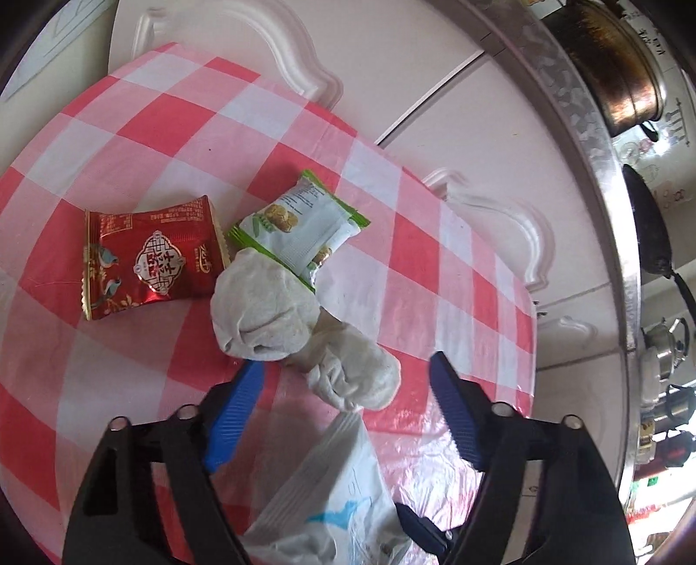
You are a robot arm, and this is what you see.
Prompt: Report the depth value at the spot at x=185, y=381. Round it.
Response: 10 centimeters

Prompt: how far away is the crumpled tissue near x=278, y=317 from the camera in this shot
Round it.
Response: 11 centimeters

Prompt: Which has more distance from the camera: the spot at x=295, y=89 or the half-covered green wrapper near x=300, y=221?
Response: The spot at x=295, y=89

Prompt: how far is it the half-covered green wrapper near x=300, y=221 to the crumpled tissue near x=278, y=317
Round it.
Response: 5 centimeters

